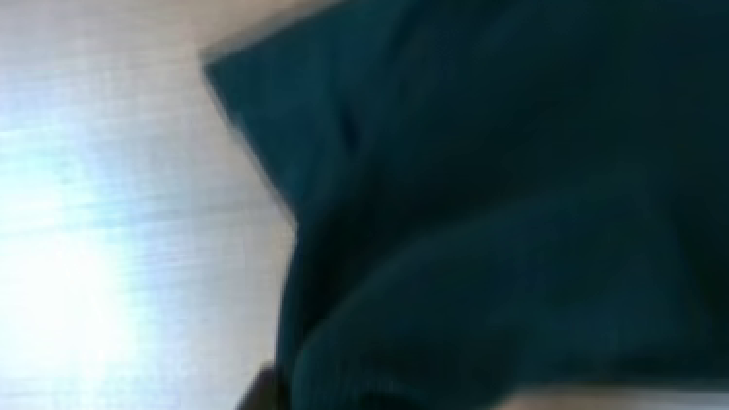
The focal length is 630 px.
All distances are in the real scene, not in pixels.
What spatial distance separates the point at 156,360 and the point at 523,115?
227 millimetres

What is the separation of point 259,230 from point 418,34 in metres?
0.133

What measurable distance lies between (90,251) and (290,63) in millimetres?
145

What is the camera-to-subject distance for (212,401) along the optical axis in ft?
1.052

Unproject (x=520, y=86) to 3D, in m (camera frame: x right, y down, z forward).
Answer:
(0.079, -0.061, 0.331)

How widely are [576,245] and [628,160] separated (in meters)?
0.051

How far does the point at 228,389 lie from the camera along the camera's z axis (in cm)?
32.1

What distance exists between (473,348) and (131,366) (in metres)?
0.174

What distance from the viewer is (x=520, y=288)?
12.63 inches

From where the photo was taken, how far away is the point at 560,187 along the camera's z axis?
0.327 metres

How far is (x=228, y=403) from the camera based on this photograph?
0.321 m

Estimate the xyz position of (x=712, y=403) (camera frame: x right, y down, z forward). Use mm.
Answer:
(170, 97, 332)

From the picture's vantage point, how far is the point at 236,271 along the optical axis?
12.79 inches

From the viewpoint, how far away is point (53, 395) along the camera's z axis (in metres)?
0.317

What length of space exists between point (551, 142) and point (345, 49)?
11.6 centimetres

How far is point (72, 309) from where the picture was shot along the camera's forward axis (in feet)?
1.049

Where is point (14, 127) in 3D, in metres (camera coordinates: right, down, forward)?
(-0.190, -0.042, 0.324)

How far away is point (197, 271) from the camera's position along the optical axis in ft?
1.063
